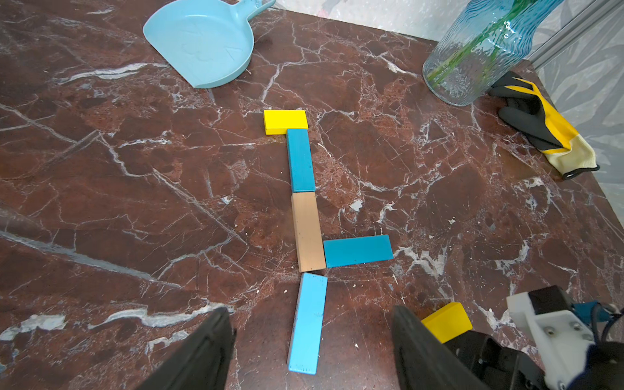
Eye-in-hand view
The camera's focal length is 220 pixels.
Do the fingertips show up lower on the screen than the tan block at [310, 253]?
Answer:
Yep.
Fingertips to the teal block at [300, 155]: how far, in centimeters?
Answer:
That's about 22.6 cm.
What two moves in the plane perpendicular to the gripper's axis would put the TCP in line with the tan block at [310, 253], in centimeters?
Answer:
The in-plane displacement from the gripper axis to the tan block at [310, 253] amounts to 0.1 cm right and 8.6 cm down.
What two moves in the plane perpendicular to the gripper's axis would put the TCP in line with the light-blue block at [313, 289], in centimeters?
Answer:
The gripper should go 0.3 cm right and 11.1 cm down.
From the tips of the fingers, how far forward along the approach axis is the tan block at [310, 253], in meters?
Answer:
About 0.136 m.
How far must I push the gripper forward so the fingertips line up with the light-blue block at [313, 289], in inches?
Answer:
It's 4.3 in.
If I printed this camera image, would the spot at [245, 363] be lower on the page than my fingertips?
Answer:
Yep.
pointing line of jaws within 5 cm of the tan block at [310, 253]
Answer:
Nope.
